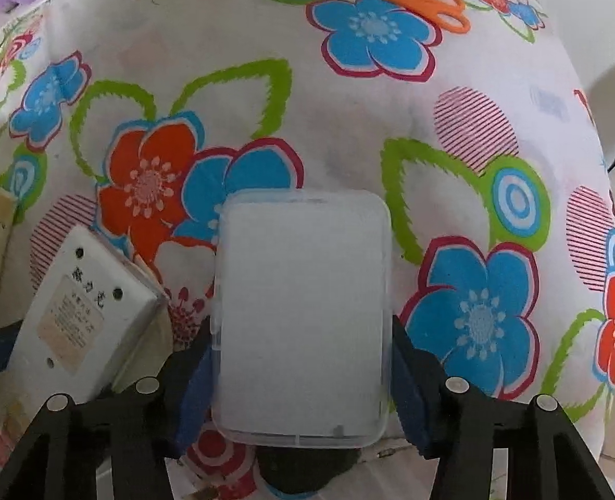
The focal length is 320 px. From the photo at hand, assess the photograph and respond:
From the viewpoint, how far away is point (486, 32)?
0.16 m

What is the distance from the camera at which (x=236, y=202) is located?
0.11m

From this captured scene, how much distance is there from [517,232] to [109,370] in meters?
0.18

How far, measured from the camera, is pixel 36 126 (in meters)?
0.14

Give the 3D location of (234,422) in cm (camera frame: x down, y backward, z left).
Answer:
(5.5, -9.0, 2.3)

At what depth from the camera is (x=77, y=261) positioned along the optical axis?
0.304 ft

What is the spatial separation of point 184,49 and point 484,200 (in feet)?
0.60

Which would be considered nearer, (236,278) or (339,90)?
(236,278)

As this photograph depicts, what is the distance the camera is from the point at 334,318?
96 millimetres

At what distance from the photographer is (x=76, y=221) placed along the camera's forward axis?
0.427 ft

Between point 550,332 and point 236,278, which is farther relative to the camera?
point 550,332

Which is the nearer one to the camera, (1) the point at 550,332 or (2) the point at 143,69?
(1) the point at 550,332

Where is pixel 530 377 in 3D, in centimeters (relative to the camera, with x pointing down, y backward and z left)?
(6.3, -12.0, -10.9)

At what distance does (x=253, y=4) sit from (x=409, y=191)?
0.513ft

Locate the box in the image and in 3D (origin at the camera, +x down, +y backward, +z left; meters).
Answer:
(301, 317), at (0.021, -0.096, 0.002)

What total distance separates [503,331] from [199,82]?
196 mm

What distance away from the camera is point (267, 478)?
109 millimetres

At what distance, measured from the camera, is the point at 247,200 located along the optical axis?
0.11 m
